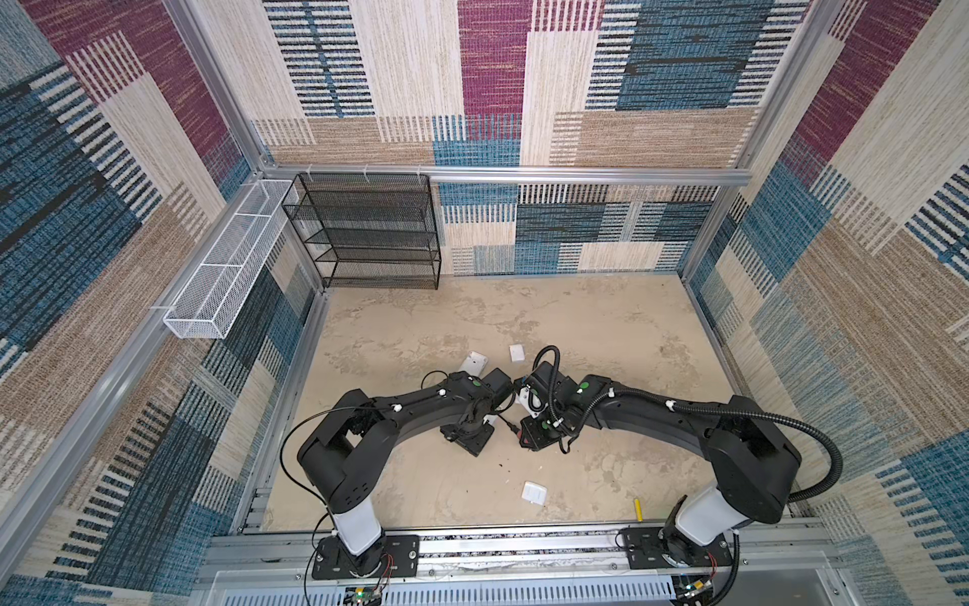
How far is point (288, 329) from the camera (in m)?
1.091
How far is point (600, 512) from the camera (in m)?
0.803
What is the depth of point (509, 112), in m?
0.873
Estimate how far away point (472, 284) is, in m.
1.233
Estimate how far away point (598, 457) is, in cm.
87.2
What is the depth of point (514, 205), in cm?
108.3
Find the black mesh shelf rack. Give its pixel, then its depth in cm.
(362, 232), 112.5 cm
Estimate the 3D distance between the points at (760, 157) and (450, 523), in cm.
111.3
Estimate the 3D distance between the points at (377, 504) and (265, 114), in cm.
89.4
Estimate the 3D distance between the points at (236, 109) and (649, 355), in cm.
115.5
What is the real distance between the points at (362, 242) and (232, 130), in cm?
40.8
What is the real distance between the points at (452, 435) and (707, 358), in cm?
73.2
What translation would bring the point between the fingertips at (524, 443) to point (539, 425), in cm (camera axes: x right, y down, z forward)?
2.1, -6.5, -9.2
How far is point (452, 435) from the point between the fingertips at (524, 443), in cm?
16.5
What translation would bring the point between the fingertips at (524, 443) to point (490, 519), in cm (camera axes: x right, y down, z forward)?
-7.5, 14.1, -5.3
